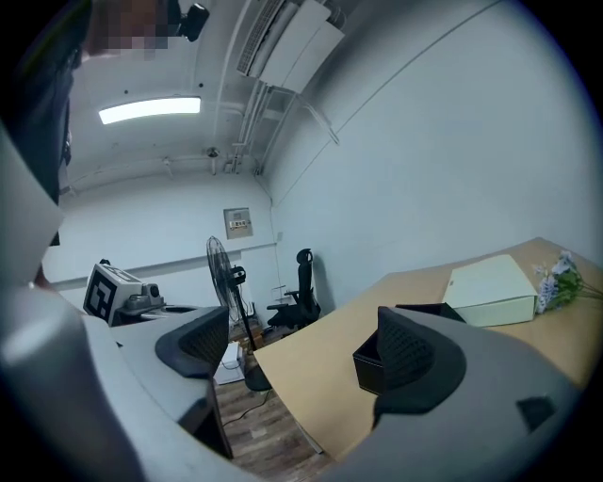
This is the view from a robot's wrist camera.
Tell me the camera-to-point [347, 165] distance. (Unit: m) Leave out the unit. 1.20
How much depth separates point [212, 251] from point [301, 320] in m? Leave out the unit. 0.19
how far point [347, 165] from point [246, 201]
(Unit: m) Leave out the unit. 1.91
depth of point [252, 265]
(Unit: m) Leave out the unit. 2.26
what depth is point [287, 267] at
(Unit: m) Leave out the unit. 2.46
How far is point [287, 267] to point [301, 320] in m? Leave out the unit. 1.16
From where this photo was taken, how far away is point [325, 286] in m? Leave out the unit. 1.71
